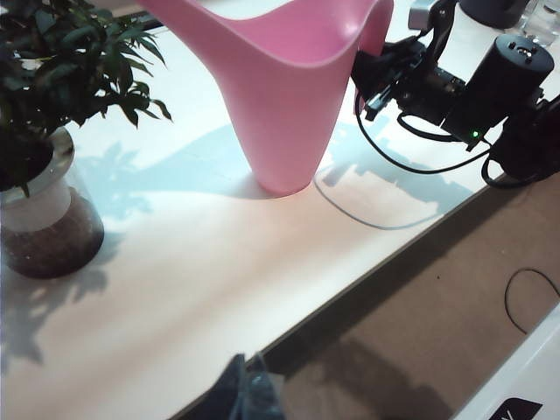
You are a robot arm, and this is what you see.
How much approach distance remains between the fingertips and the potted plant at (53, 216)?
=> 26.3cm.
What side-to-side motion aligns the claw with the potted plant at (53, 216)?
=> 21.5cm to the left.
